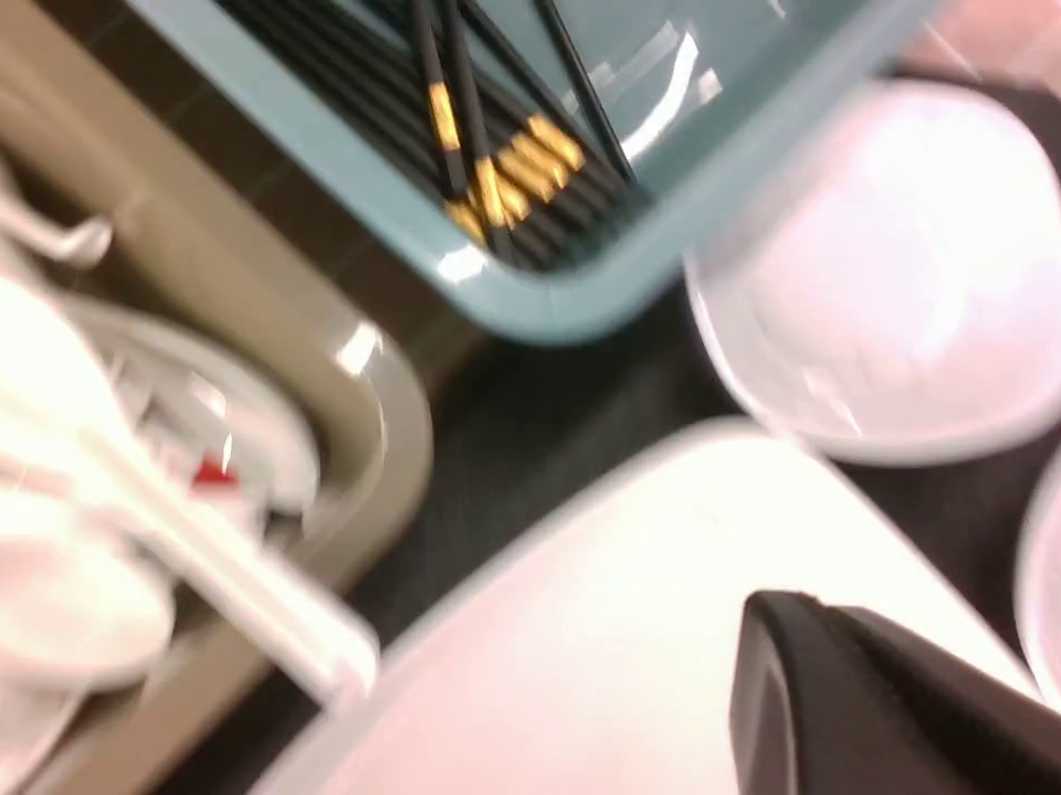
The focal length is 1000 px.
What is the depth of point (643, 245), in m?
0.255
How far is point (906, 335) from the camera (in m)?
0.346
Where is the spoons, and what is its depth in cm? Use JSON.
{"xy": [6, 377], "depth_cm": 26.1}
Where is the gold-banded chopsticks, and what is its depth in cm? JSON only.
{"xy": [493, 188], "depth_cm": 32.5}
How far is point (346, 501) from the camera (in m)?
0.238
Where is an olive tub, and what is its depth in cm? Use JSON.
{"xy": [392, 420], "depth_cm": 24.3}
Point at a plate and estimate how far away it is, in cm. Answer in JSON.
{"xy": [590, 617], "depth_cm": 31.4}
